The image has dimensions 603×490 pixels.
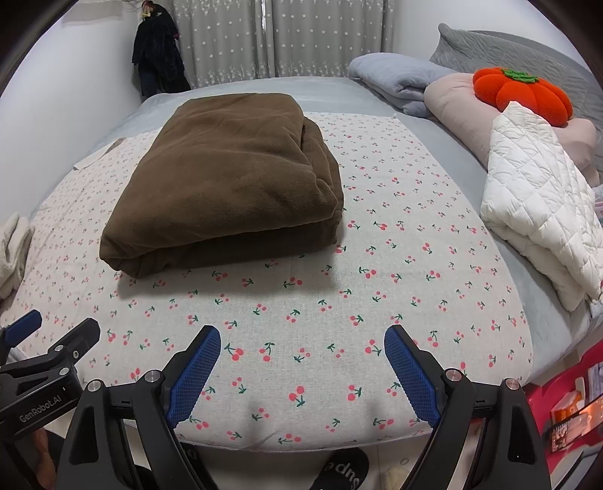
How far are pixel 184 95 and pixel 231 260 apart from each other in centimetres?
143.7

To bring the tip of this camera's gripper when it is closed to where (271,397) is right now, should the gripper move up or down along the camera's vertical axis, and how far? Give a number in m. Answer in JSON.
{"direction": "down", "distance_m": 0.076}

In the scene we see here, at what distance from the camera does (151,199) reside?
195 millimetres

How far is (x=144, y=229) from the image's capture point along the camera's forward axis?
0.622 ft

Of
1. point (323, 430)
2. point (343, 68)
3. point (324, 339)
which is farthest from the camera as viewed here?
point (343, 68)

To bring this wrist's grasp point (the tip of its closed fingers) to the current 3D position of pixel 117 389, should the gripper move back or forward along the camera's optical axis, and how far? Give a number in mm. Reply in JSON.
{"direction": "back", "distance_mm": 66}

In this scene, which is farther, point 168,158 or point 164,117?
point 164,117

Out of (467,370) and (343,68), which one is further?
(343,68)

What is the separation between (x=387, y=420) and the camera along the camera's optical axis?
0.529 feet

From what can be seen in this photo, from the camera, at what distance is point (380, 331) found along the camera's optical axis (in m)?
0.214

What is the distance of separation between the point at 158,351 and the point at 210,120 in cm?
30.5

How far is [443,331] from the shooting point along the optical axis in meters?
0.211

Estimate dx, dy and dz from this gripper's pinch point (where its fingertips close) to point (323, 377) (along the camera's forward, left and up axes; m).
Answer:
(0.059, -0.018, -0.061)

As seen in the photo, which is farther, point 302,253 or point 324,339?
point 302,253

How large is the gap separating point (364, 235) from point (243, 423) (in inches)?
9.87

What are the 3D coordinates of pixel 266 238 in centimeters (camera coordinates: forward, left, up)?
(24.8, 3.7, 2.8)

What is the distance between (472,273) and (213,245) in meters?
0.332

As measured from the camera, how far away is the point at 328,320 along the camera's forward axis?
222mm

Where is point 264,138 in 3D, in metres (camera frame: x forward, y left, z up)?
(0.229, 0.040, 0.139)

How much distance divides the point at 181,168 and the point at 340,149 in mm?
339

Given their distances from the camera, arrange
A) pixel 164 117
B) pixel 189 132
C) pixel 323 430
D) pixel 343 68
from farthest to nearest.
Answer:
pixel 343 68
pixel 164 117
pixel 189 132
pixel 323 430

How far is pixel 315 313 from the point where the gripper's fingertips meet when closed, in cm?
9.8

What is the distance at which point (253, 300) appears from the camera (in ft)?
0.772

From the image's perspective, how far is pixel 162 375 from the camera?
2.82 inches

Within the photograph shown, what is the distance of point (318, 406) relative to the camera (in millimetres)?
172

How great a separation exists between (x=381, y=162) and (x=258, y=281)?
13.70 inches

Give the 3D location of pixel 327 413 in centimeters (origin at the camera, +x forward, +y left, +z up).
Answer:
(16.8, -2.2, -12.5)
